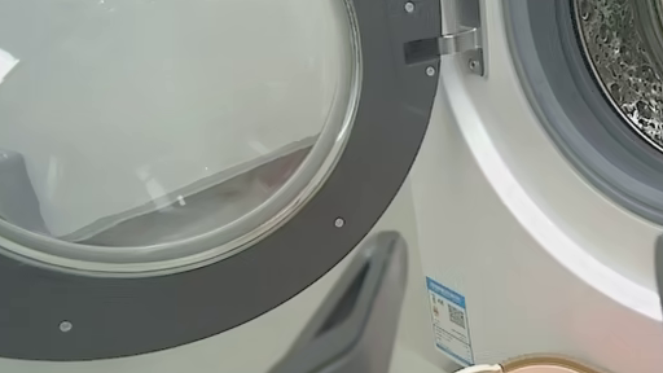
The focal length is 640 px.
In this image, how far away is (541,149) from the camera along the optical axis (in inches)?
20.54

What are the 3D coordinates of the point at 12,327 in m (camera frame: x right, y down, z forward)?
(-0.201, 0.093, 0.468)

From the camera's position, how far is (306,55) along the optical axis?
47.4 cm

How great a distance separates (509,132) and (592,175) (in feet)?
0.304

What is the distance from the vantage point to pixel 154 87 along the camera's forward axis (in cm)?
45.1

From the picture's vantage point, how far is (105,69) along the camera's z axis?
17.26 inches

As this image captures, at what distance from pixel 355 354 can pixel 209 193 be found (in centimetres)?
40.2

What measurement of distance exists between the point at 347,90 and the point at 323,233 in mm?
120

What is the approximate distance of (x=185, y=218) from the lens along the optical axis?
1.568ft

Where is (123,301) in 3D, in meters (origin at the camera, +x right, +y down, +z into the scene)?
(-0.140, 0.082, 0.490)

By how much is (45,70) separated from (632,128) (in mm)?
404

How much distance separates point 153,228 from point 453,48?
27.1cm

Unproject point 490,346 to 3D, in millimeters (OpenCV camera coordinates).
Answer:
(168, 174, 667)

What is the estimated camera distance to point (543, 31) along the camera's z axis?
19.63 inches

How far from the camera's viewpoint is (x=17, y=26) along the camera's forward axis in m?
0.416

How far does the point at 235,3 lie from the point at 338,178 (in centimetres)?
14.7

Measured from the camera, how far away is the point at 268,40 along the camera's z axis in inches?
18.28

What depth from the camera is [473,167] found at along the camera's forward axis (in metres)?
0.581
